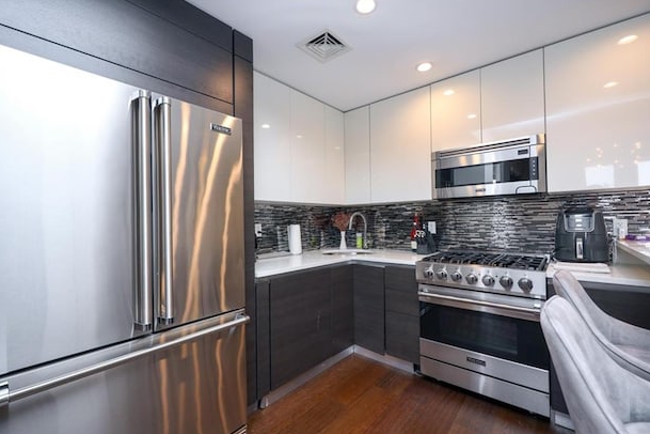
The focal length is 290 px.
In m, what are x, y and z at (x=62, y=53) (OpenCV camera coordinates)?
(-1.00, -0.62, 1.10)

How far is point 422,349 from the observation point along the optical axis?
2148mm

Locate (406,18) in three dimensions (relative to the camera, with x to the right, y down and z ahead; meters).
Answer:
(0.46, -1.13, 1.68)

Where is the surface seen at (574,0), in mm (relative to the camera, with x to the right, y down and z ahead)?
(1319, -1140, 1565)

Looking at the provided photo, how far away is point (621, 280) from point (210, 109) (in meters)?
2.30

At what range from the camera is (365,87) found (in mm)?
2526

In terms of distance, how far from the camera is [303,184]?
2570 millimetres

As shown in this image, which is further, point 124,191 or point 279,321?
point 279,321

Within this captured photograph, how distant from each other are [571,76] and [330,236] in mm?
2392

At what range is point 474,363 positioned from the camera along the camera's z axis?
1.93 metres

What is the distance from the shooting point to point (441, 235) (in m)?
2.74

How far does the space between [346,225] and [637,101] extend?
2.25 m

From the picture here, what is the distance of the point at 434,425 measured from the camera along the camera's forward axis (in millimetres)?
1681

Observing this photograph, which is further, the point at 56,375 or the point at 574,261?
the point at 574,261

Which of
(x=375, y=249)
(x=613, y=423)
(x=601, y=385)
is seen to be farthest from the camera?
(x=375, y=249)

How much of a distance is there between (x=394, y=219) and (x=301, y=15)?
6.64 feet

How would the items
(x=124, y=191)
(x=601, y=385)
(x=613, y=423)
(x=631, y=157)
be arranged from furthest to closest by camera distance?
(x=631, y=157) > (x=124, y=191) > (x=601, y=385) > (x=613, y=423)

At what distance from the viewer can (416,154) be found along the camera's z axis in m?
2.55

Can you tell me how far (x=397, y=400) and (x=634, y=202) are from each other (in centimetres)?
203

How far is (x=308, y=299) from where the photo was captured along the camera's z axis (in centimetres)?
210

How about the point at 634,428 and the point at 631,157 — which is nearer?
the point at 634,428

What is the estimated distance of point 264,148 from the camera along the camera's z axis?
7.28 ft

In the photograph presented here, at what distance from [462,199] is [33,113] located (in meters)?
2.66
